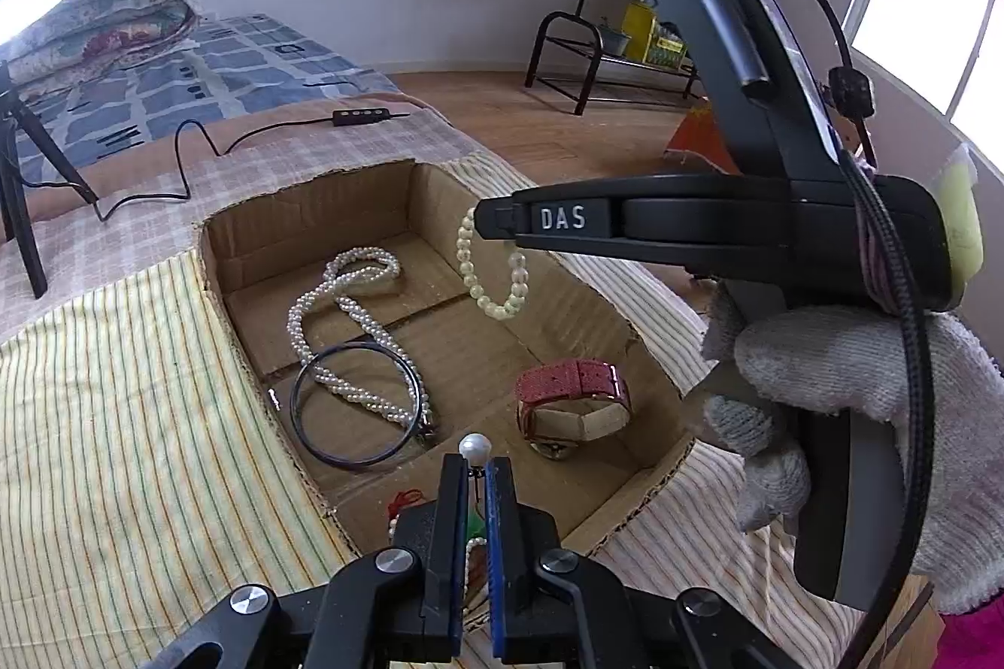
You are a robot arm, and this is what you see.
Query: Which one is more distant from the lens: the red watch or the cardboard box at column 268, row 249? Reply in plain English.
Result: Seen from the camera, of the red watch and the cardboard box at column 268, row 249 the further one is the cardboard box.
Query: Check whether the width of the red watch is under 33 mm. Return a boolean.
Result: false
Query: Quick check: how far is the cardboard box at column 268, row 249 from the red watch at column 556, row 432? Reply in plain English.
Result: The real-world distance between the cardboard box at column 268, row 249 and the red watch at column 556, row 432 is approximately 212 mm.
